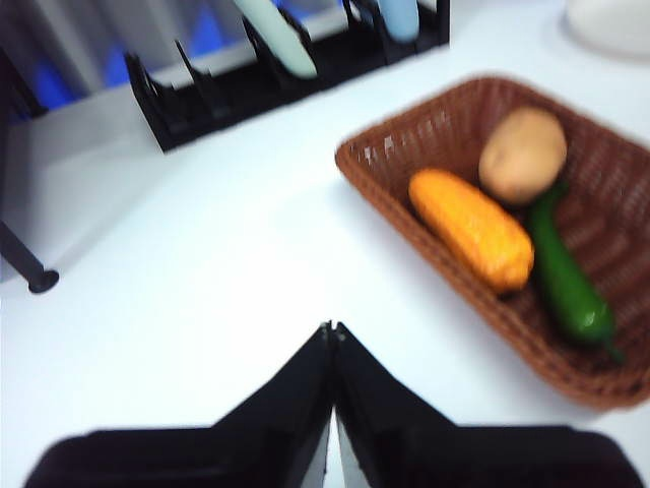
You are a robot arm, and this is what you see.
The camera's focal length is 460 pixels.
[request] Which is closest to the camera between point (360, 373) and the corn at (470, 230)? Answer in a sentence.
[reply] Point (360, 373) is nearer.
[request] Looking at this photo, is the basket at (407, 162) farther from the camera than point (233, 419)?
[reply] yes
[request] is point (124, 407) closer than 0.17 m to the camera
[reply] no
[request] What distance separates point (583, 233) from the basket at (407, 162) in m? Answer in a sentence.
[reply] My estimate is 0.164 m.
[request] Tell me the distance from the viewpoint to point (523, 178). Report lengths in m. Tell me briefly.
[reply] Roughly 0.353 m from the viewpoint.
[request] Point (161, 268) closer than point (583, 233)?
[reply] no
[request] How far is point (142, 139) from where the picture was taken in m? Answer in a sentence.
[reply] I'd estimate 0.601 m.
